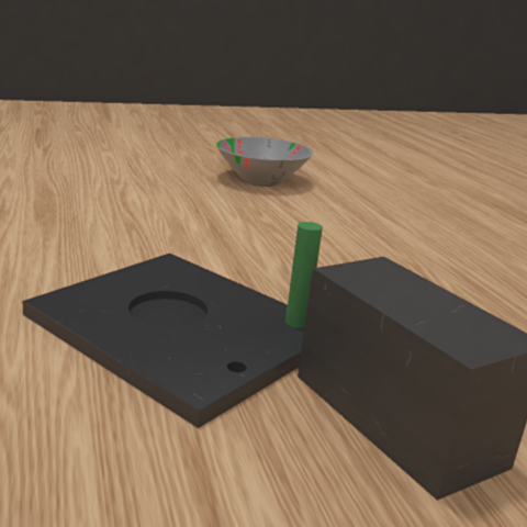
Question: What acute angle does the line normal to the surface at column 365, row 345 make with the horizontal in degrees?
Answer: 0°

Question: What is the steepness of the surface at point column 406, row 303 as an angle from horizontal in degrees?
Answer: 0°

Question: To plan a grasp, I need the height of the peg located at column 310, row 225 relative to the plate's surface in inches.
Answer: 2.1 in

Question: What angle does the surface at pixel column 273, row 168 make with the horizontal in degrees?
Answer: 52°

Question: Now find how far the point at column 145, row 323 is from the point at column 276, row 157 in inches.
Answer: 13.2 in

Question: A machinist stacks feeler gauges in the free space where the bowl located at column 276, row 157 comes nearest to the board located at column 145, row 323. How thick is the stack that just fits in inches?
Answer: 7.0 in

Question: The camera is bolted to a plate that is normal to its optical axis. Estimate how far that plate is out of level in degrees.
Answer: 67°

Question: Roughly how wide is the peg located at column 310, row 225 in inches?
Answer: 0.5 in

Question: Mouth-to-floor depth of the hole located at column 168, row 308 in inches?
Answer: 0.2 in

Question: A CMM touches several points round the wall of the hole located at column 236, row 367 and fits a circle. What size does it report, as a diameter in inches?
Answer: 0.4 in

